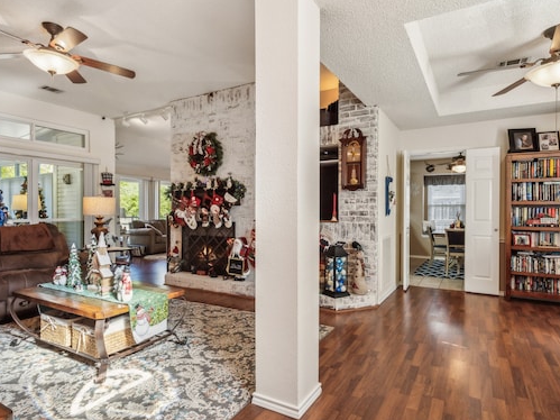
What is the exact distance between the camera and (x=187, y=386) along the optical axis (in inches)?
84.5

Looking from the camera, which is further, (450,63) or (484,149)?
(484,149)

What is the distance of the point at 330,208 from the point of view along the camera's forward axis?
4566mm

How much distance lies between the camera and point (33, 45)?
9.16 ft

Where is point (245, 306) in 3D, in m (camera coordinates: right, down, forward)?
(-0.43, 1.20, 4.03)

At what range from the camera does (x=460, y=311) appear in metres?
3.77

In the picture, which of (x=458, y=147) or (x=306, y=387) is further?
(x=458, y=147)

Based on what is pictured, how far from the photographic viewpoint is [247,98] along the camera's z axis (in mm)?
4648

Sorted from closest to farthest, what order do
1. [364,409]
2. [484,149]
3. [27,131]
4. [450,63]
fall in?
[364,409] → [450,63] → [484,149] → [27,131]

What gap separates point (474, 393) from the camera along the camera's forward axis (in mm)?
2050

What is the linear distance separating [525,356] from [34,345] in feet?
13.6

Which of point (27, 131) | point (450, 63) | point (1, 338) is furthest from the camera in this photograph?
point (27, 131)

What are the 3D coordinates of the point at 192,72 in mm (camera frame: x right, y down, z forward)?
(-1125, -1779, 4234)

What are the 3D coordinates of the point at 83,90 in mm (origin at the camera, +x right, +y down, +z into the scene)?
(-2937, -1792, 4956)

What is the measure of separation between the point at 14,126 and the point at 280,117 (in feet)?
17.8

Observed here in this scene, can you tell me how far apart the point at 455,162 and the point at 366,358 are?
5506mm

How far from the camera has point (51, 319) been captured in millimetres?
2727

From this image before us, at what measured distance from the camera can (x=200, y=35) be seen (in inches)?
130

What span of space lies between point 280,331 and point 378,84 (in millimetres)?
2719

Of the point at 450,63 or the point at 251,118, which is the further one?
the point at 251,118

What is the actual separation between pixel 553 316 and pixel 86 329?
4789 mm

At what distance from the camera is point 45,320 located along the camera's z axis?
2.78m

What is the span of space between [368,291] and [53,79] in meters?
5.10
